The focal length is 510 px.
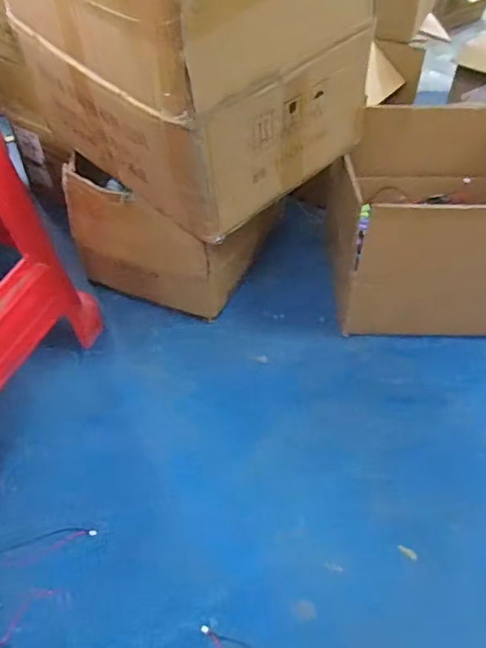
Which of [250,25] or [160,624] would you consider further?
[160,624]

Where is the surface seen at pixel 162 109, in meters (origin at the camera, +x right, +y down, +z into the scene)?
(-0.083, -0.224, 0.524)

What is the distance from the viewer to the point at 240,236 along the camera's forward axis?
0.867 m

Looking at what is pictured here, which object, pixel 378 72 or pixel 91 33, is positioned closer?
pixel 91 33

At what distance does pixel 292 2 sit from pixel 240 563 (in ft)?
2.147

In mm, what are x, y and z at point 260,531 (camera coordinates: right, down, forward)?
(22, 269, 680)

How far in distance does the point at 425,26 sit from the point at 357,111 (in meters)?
0.871

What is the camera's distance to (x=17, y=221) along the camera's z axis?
2.160ft

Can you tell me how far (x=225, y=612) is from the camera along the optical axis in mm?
611

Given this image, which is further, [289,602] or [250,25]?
[289,602]

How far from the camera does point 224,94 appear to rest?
528 mm

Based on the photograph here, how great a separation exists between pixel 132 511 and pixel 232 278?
1.381 feet

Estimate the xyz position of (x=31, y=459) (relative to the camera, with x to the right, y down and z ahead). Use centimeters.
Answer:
(-29.9, 19.0, 72.8)

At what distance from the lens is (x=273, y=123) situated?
61.3 cm

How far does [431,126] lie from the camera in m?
0.893

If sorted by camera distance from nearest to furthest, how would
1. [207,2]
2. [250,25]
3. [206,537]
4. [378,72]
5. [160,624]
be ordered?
1. [207,2]
2. [250,25]
3. [160,624]
4. [206,537]
5. [378,72]

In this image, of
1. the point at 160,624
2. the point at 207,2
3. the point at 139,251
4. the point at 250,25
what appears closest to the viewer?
the point at 207,2

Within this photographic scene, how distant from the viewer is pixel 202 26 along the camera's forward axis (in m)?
0.467

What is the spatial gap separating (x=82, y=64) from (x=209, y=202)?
221 mm

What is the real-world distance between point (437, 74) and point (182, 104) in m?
1.457

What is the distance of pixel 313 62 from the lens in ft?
1.973

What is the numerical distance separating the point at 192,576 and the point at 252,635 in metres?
0.093

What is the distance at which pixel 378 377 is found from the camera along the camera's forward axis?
2.684 feet
